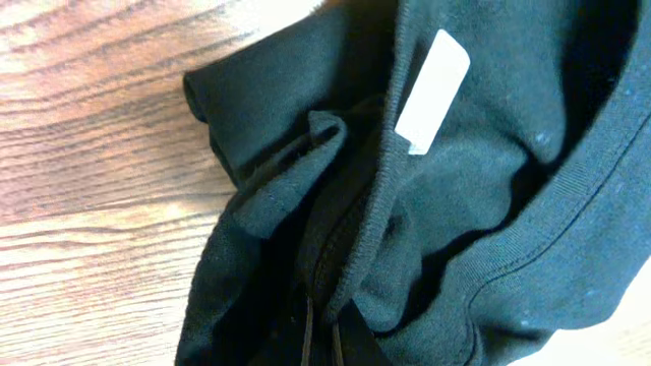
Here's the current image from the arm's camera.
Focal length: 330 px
Find the depth of the black garment at (478, 240). I need it in centimeters.
Answer: roughly 17.5 cm
Please, the length of the white tag at (446, 65)? I need it in centimeters.
Answer: roughly 4.9 cm
How far from the camera would you say the white tag at (446, 65) is? I need it in centimeters.
Answer: roughly 14.0 cm
